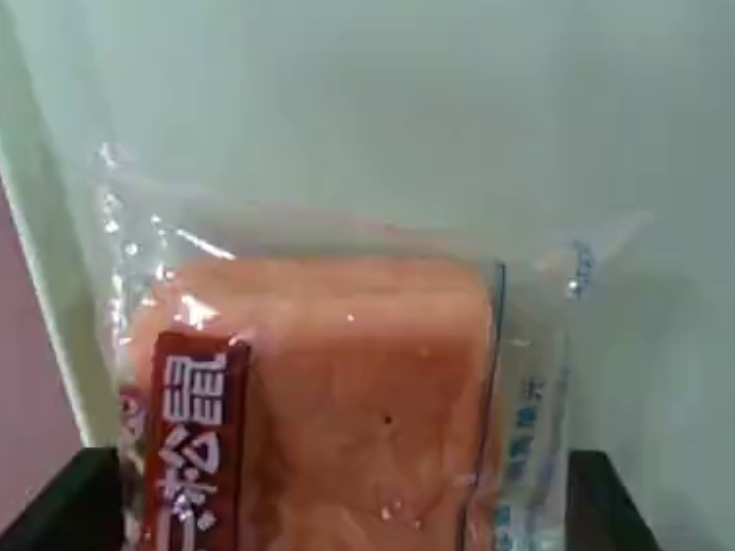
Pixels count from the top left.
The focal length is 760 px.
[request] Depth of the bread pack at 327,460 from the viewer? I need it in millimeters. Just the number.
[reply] 148
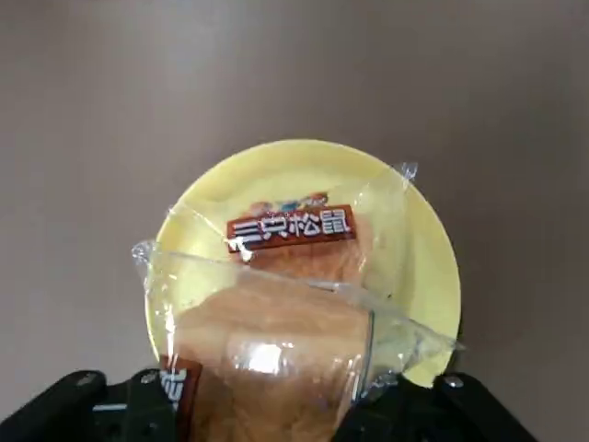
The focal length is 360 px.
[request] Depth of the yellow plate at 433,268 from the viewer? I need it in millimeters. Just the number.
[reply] 215
